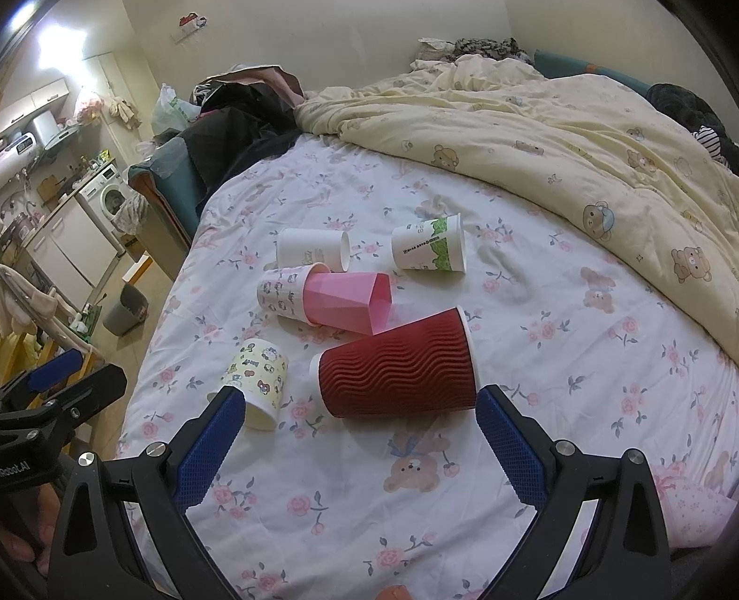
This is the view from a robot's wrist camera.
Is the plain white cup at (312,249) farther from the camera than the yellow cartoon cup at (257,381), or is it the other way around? the plain white cup
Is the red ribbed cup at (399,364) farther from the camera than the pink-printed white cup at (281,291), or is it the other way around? the pink-printed white cup
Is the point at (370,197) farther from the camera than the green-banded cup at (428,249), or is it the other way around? the point at (370,197)
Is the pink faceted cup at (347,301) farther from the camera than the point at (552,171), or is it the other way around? the point at (552,171)
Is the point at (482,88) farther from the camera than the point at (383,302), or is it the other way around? the point at (482,88)
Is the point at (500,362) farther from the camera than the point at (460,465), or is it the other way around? the point at (500,362)
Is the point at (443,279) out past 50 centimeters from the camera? no
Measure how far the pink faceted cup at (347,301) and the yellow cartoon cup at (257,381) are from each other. 11.3 centimeters
